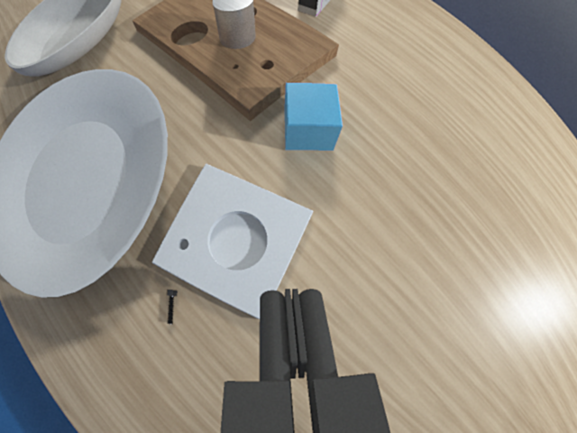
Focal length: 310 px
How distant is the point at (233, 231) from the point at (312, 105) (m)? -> 0.09 meters
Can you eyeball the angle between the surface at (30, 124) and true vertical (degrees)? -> 58 degrees
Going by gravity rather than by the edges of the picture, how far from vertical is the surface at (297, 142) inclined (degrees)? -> 0 degrees
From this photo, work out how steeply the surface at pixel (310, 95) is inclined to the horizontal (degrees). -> 0 degrees
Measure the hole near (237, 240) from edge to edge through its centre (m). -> 0.04 meters
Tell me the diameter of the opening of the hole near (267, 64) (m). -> 0.01 meters
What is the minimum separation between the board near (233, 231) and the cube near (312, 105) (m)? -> 0.03 meters
